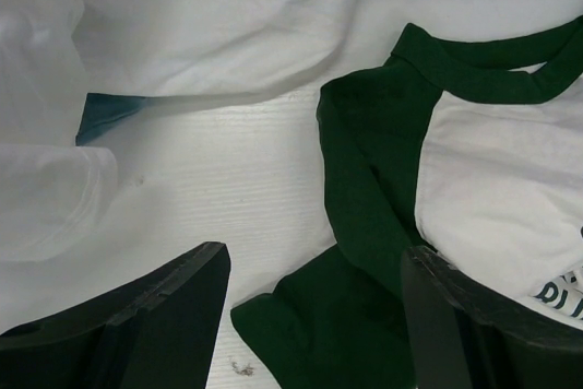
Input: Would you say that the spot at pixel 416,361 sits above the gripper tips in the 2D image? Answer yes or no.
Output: No
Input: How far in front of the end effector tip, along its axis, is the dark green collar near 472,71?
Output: 194 millimeters
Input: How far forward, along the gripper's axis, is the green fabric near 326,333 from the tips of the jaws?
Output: 39 millimeters
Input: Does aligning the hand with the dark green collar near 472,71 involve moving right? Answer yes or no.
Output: Yes
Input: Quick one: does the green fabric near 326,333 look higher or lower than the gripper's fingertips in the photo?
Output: Lower
